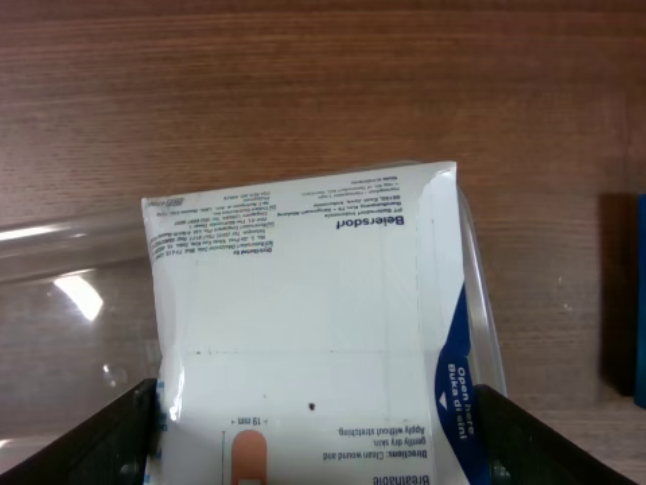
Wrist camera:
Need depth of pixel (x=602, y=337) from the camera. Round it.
I'd estimate 23 cm.
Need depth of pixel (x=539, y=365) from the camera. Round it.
I'd estimate 23 cm.
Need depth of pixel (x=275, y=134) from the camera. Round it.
I'd estimate 23 cm.
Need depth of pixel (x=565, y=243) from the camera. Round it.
I'd estimate 23 cm.
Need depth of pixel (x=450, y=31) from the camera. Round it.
I'd estimate 23 cm.
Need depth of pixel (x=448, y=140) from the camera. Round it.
I'd estimate 23 cm.
